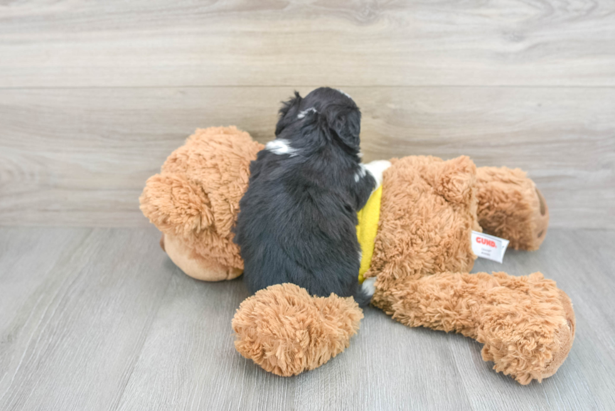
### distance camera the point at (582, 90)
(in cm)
about 67.6 cm

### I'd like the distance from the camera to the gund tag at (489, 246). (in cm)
about 63.0 cm

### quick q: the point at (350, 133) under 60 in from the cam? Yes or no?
yes

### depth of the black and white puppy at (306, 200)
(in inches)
about 21.6 in

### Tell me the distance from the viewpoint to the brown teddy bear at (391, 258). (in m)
about 0.591 m

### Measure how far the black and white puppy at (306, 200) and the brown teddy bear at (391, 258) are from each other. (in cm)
about 11.3 cm

